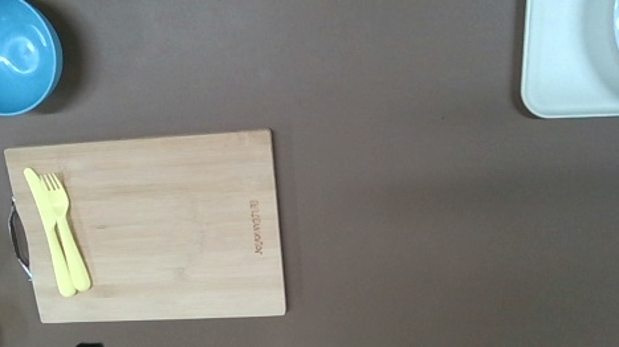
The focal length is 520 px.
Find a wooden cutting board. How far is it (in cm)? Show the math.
Pixel: (174, 216)
Edge pixels: (27, 239), (277, 222)
Apparent size = √((277 - 27)² + (239 - 222)²) = 251 px
Physical size ≈ 32.4 cm
Distance from the camera = focal length × physical size / apparent size = 520 × 32.4 / 251 = 67.1 cm
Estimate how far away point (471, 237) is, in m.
0.632
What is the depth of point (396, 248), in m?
0.641
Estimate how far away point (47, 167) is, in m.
0.632
